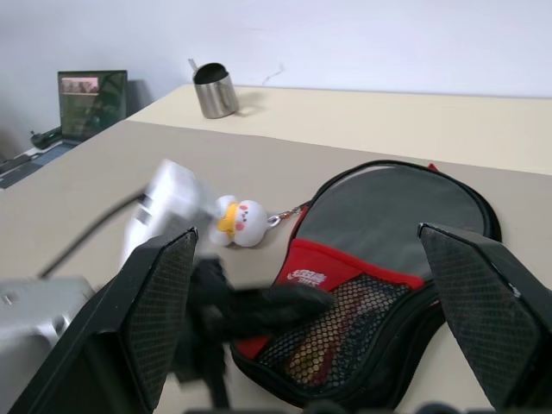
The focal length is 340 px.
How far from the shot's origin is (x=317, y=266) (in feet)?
0.98

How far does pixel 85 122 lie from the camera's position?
1.03 meters

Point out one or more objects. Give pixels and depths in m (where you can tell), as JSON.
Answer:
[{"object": "case", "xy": [393, 250]}, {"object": "yellow-white plush charm", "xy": [241, 221], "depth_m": 0.361}]

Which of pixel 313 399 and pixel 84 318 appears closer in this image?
pixel 84 318

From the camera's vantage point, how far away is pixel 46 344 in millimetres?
155

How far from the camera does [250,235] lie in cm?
36.6

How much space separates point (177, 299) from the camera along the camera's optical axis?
8.6cm

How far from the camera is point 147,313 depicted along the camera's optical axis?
69 mm

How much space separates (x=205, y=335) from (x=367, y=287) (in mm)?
138

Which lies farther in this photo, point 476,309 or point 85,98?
point 85,98

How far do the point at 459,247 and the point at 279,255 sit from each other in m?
0.28

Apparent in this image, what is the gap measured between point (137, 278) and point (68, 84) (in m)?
1.17

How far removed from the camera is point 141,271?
72mm

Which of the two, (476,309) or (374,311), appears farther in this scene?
(374,311)

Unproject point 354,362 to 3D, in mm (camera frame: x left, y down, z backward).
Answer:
(-56, 105, -231)

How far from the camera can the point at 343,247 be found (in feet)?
1.06

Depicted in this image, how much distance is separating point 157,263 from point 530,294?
0.248ft

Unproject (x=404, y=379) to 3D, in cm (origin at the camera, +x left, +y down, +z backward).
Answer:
(-9.0, 11.7, -23.2)
